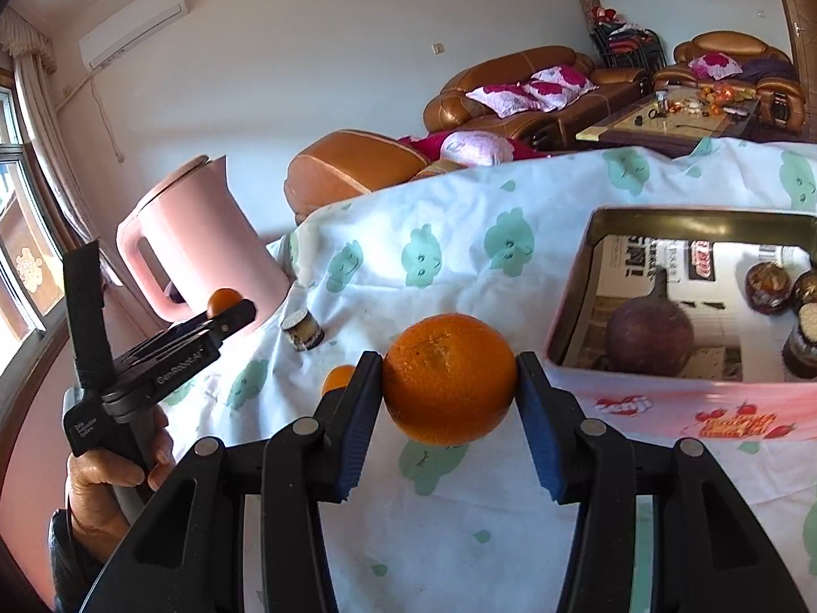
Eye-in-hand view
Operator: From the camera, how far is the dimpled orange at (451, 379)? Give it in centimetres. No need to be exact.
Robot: Roughly 10 centimetres
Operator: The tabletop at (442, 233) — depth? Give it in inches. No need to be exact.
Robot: Roughly 13 inches
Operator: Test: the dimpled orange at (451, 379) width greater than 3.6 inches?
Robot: No
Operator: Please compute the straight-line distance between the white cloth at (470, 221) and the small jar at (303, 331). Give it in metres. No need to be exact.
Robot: Roughly 0.18 metres
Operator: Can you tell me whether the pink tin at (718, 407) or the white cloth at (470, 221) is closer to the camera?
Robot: The pink tin
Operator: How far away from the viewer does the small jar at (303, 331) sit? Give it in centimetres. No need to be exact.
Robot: Roughly 29 centimetres
